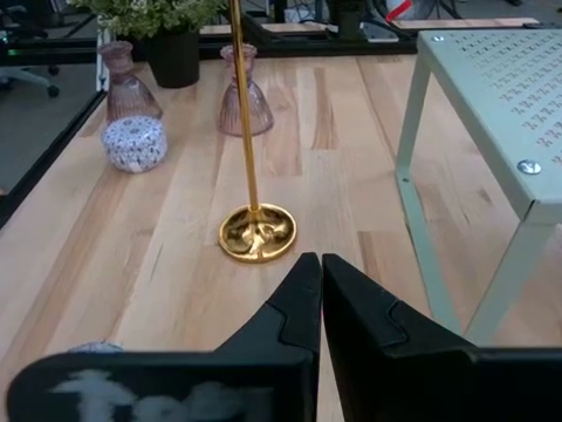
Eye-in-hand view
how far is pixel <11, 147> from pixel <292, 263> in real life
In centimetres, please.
232.9 centimetres

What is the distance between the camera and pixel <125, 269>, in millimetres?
308 millimetres

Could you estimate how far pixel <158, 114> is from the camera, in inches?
19.6 inches

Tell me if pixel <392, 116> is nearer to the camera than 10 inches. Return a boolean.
false

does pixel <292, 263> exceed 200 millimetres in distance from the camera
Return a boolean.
true

